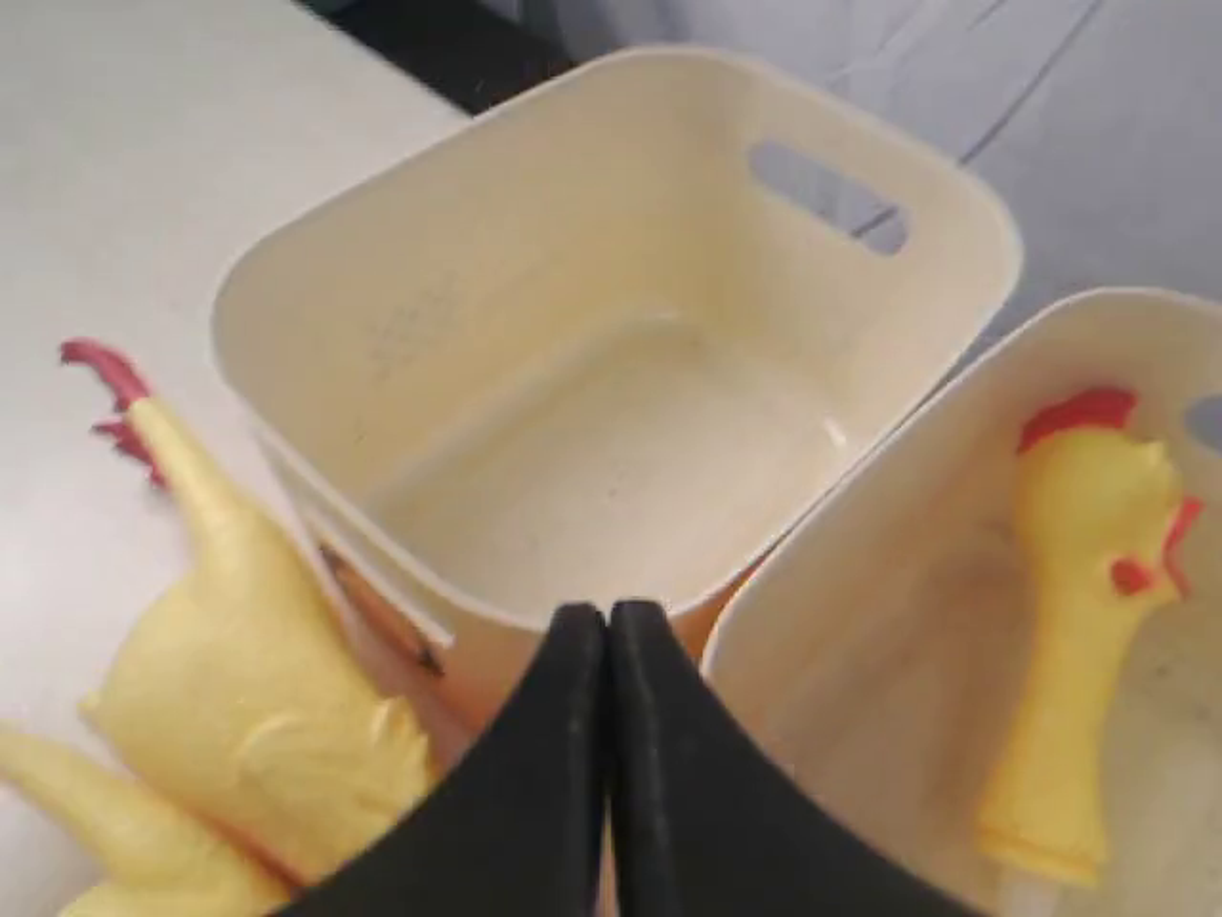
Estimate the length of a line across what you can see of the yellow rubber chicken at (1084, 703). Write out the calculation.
Actual size ≈ 15.4 cm
Edge pixels: (1064, 882), (1120, 390)
Size in pixels = sqrt((1120 - 1064)^2 + (882 - 390)^2) = 495 px
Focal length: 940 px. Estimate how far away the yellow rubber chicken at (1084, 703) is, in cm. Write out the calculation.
Depth = focal length * actual size / size in pixels = 940 * 15.4 / 495 = 29.2 cm
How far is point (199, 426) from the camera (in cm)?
41.3
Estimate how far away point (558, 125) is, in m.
0.359
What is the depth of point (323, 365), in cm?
32.8
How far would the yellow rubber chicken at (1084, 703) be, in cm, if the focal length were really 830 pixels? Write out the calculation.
Depth = focal length * actual size / size in pixels = 830 * 15.4 / 495 = 25.8 cm
